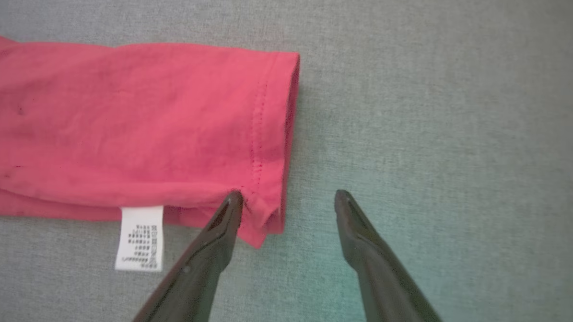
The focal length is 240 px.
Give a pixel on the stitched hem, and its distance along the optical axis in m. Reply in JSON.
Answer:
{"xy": [265, 131], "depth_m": 0.120}

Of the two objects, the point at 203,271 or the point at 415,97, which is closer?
the point at 203,271

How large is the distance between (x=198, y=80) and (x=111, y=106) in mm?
53

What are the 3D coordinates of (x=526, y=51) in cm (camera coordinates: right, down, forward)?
(16.5, -7.6, 16.0)

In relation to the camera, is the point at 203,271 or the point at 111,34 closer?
the point at 203,271

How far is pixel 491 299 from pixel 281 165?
5.39 inches

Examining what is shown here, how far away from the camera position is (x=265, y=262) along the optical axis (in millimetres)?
130

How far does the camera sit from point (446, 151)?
14.0cm

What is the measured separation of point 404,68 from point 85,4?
0.774 ft

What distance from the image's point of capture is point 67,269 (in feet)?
0.44

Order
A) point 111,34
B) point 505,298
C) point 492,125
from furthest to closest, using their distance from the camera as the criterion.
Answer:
1. point 111,34
2. point 492,125
3. point 505,298

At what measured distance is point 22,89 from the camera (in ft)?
0.45

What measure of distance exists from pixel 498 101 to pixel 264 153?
0.495ft

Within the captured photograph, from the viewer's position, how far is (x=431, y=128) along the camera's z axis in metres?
0.14

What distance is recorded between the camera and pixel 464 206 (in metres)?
0.13

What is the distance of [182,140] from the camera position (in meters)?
0.13

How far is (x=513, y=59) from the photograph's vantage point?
15.8 cm

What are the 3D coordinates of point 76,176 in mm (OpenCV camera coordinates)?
(-118, 8, 129)
